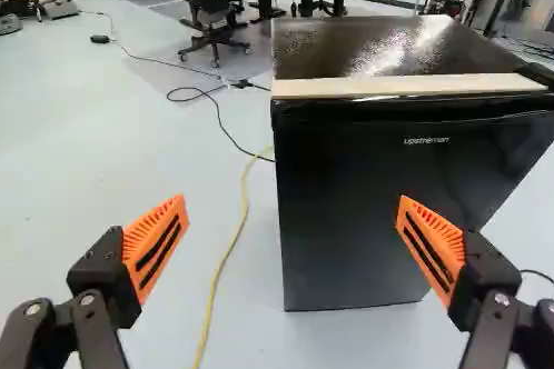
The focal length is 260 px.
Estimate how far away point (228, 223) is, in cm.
110.1
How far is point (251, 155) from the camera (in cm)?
141.6
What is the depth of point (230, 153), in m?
1.42
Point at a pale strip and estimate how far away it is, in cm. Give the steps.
Position in the image: (405, 86)
Edges: (271, 89), (534, 81)
Size in pixels = sqrt((534 - 271)**2 + (89 - 81)**2) = 263 px
Actual size ~ 41.7 cm
Depth = focal length * actual size / size in pixels = 260 * 41.7 / 263 = 41.2 cm
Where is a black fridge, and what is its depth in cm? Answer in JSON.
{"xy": [371, 201], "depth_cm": 49.9}
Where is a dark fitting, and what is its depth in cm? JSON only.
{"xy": [551, 81], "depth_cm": 40.3}
